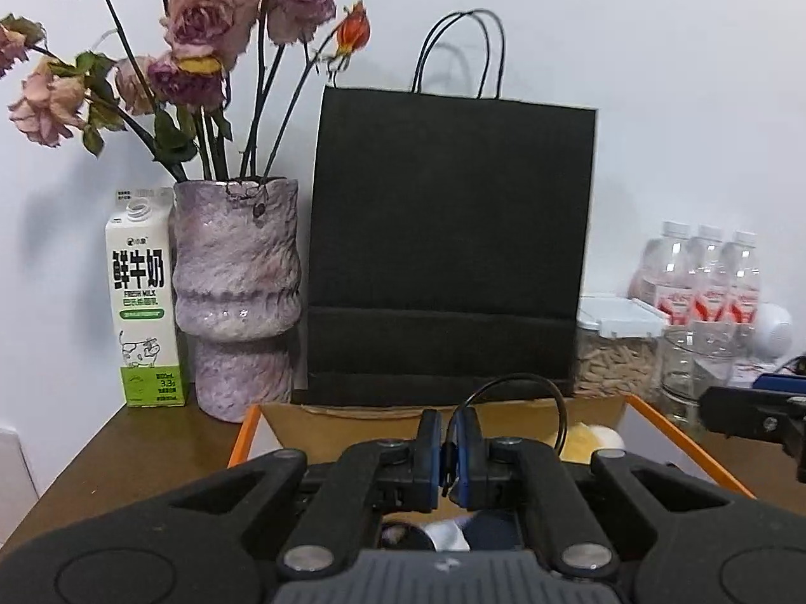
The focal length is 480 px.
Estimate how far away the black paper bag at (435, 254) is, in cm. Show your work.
True span ≈ 25.5 cm
Endpoints: (309, 244), (583, 266)
Span in pixels = √((583 − 309)² + (266 − 244)²) = 275 px
Distance from the camera = focal length × true span ÷ span in pixels = 480 × 25.5 ÷ 275 = 44.5 cm
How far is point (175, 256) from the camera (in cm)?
43.2
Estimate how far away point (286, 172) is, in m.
0.497
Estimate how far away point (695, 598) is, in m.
0.045
